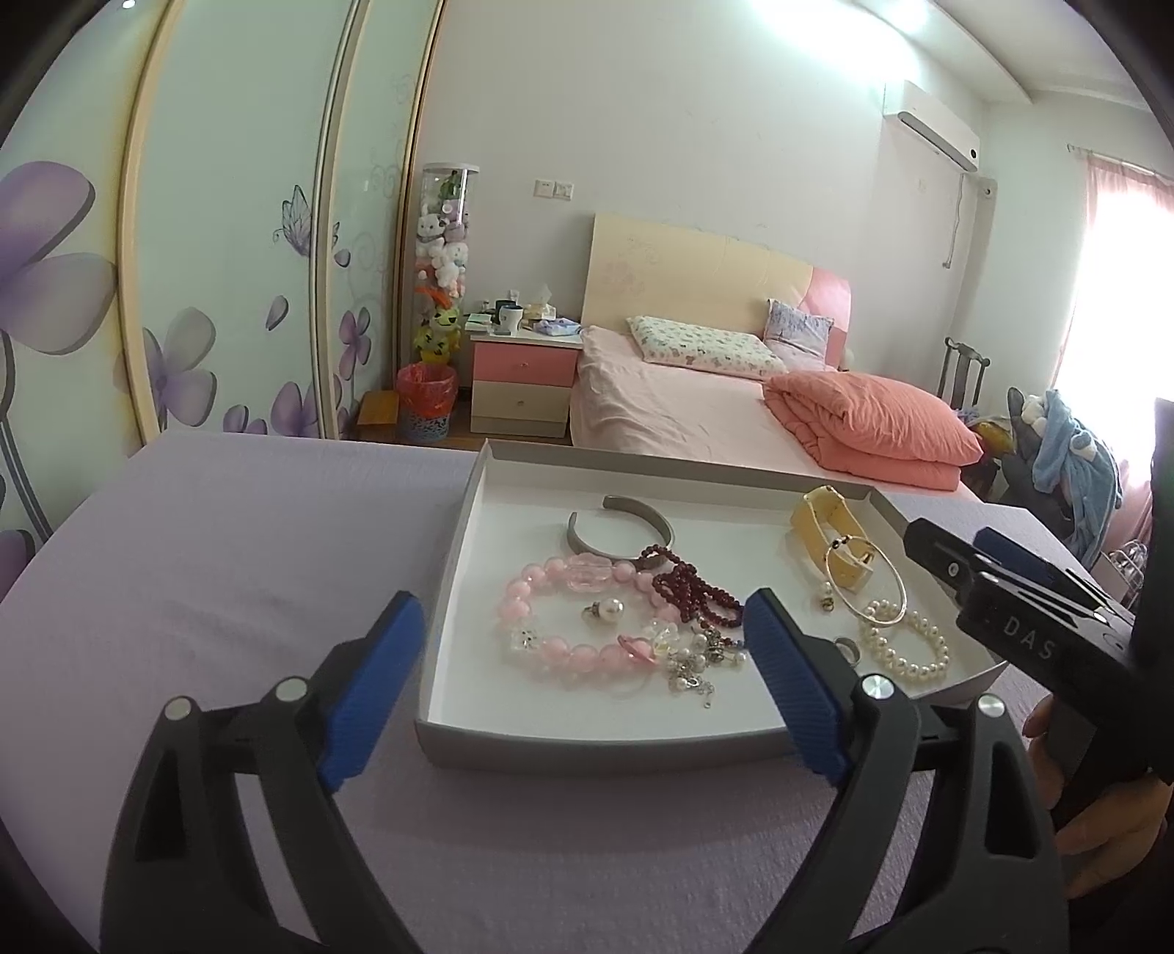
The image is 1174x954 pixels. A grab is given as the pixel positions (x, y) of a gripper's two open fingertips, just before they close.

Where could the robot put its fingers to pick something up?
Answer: [[804, 589], [886, 570]]

